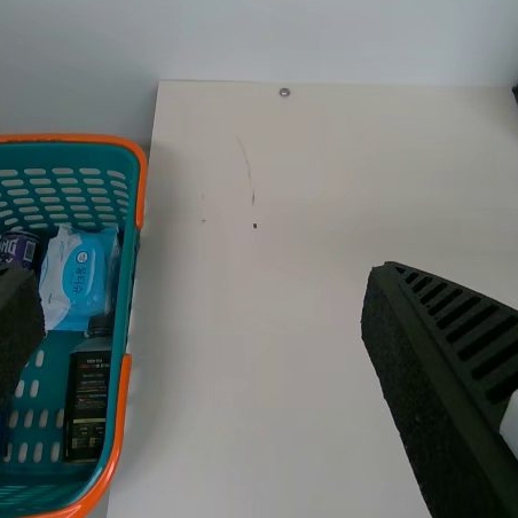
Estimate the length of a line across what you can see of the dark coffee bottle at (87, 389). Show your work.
Actual size ≈ 16.4 cm
Opposite edges: (82, 460), (94, 316)
Size in pixels = sqrt((94 - 82)^2 + (460 - 316)^2) = 144 px
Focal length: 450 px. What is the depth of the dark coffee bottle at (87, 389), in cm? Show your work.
Depth = focal length * actual size / size in pixels = 450 * 16.4 / 144 = 51.2 cm
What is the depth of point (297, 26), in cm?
53.6
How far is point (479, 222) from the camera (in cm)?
50.9
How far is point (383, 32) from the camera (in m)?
0.54
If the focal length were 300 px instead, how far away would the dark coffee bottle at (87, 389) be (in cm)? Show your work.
Depth = focal length * actual size / size in pixels = 300 * 16.4 / 144 = 34.2 cm
